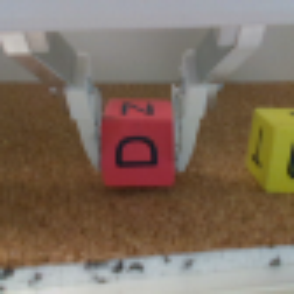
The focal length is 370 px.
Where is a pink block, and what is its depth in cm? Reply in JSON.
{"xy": [138, 145], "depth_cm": 17.2}
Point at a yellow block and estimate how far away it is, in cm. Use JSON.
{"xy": [271, 159], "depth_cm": 18.1}
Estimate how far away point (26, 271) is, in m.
0.138
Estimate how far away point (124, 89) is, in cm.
39.5
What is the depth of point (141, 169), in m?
0.180
